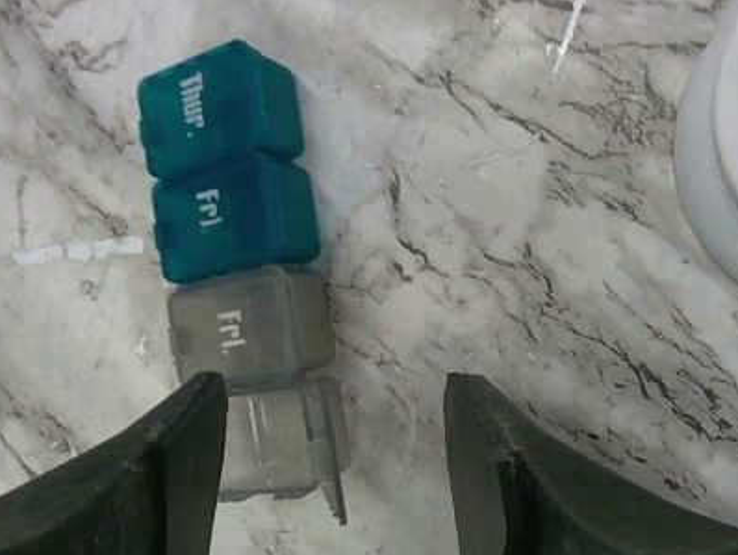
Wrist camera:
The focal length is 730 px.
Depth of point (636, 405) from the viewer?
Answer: around 162 mm
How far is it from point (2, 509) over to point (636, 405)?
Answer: around 130 mm
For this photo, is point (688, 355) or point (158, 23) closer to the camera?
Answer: point (688, 355)
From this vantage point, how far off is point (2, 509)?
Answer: around 80 mm
